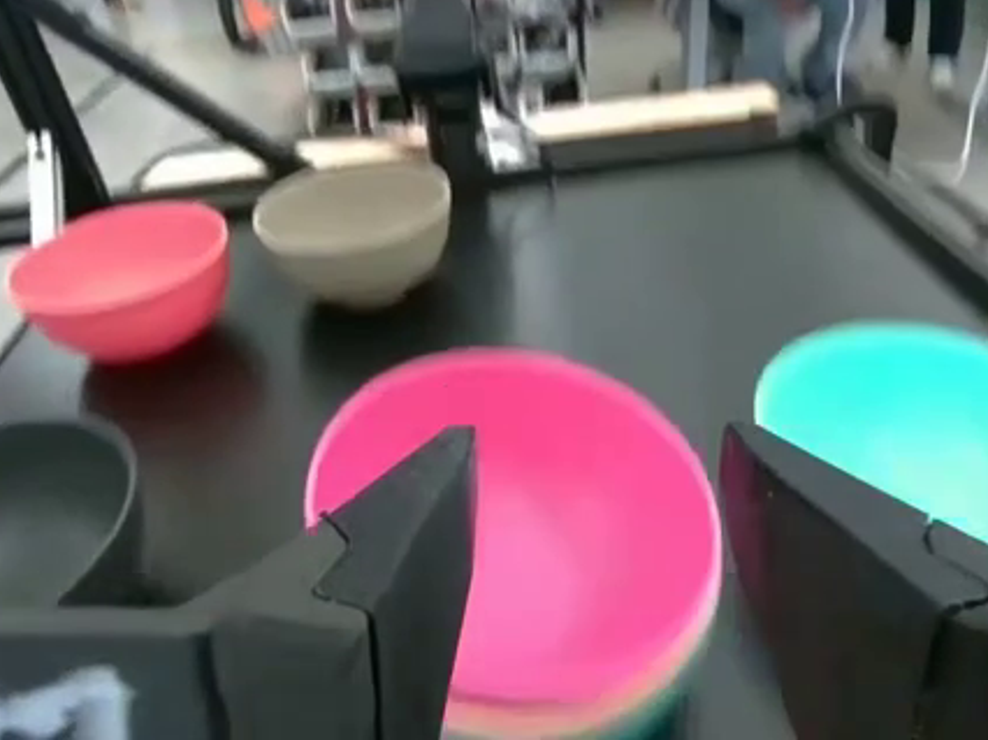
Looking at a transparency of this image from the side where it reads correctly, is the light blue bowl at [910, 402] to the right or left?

Right.

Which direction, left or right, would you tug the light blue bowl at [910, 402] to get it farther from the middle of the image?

Right.

